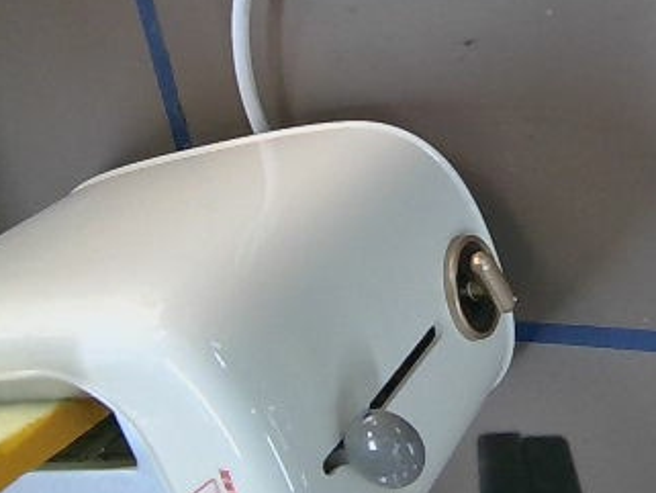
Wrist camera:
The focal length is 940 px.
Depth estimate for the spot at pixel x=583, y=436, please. ~41.7 cm
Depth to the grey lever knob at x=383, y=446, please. ~27.5 cm
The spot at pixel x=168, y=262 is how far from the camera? ~30.2 cm
